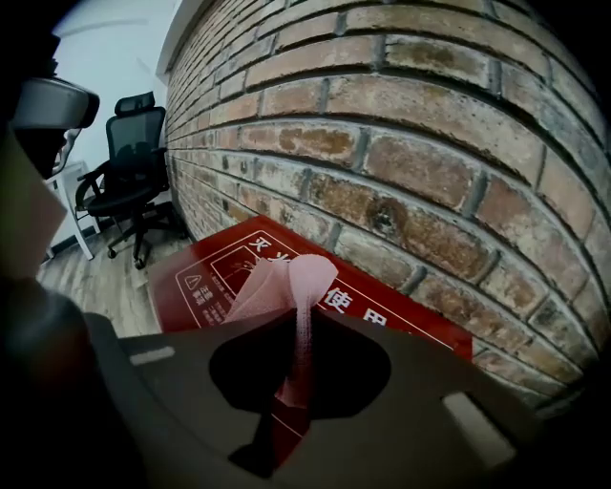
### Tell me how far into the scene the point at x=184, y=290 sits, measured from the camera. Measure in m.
0.113 m

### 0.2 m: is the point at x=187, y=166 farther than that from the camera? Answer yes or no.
Yes

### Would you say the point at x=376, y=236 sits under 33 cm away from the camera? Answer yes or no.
Yes

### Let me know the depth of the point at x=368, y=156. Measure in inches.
5.1 in

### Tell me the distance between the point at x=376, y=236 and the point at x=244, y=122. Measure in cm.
29.7 cm

